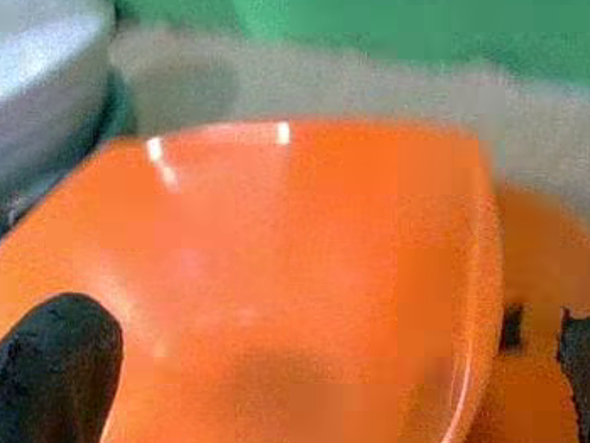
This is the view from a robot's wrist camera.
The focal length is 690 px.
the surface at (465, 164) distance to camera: 0.18 m.
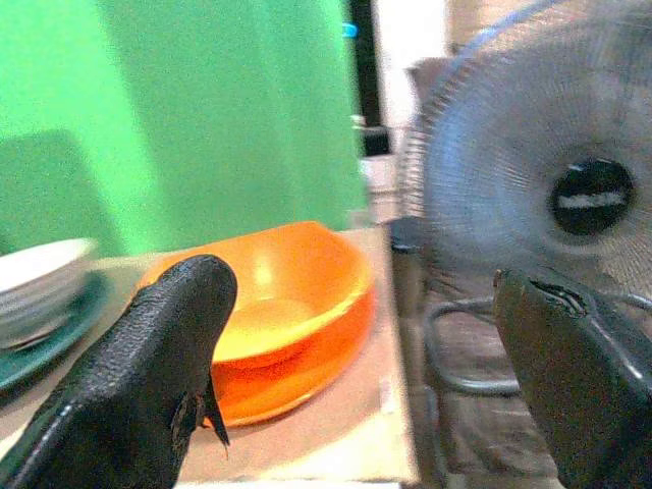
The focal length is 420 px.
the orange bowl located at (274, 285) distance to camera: 0.38 m.
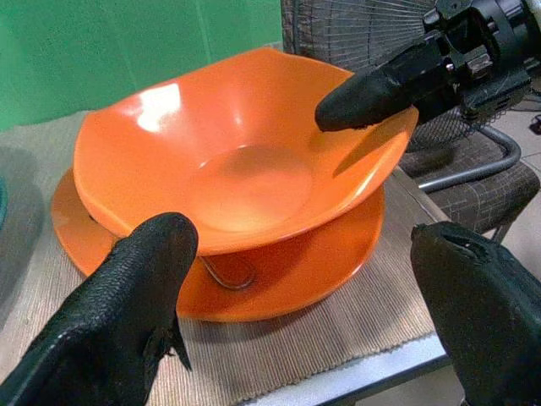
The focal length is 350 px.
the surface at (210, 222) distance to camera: 0.22 m.
